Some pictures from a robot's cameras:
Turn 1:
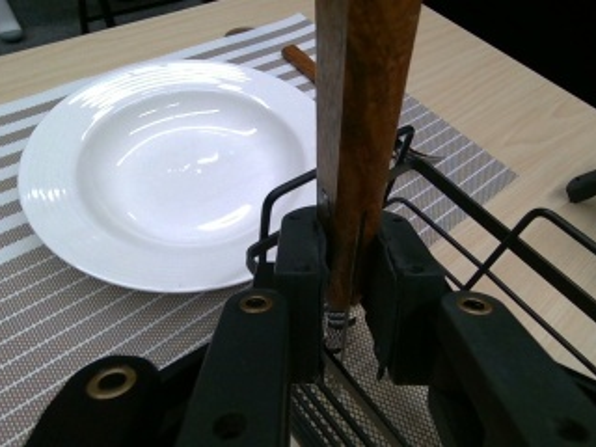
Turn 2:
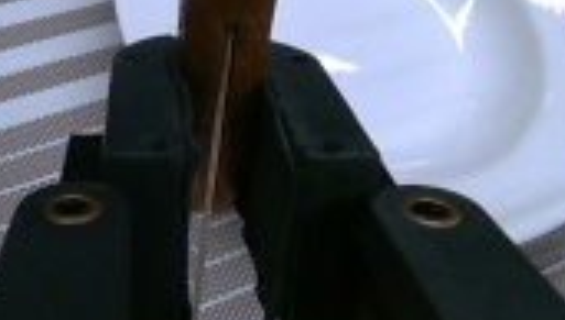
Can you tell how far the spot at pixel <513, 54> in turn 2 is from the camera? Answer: 32.3 cm
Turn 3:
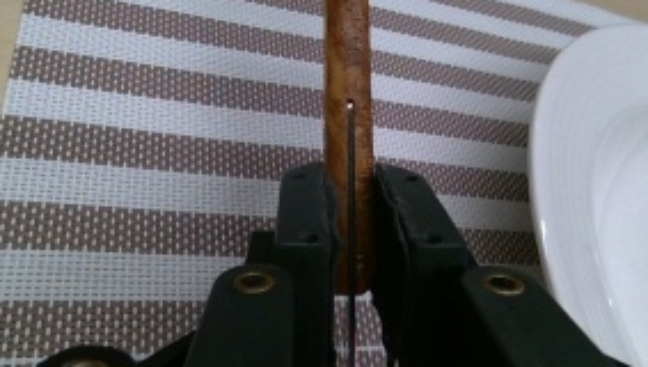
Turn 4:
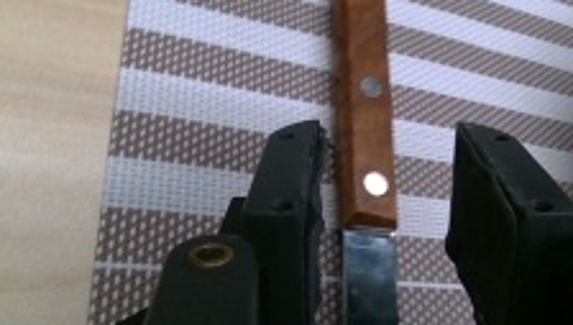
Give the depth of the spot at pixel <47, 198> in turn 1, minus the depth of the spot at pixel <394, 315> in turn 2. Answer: 17.1 cm
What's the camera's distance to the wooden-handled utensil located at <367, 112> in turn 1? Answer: 7.0 cm
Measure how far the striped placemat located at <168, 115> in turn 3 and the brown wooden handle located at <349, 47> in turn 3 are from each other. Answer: 5.9 cm
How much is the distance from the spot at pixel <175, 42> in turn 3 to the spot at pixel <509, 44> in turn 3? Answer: 14.1 cm
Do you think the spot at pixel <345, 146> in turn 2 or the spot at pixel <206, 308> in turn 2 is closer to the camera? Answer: the spot at pixel <345, 146> in turn 2
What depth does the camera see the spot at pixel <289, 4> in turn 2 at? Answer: 31.6 cm
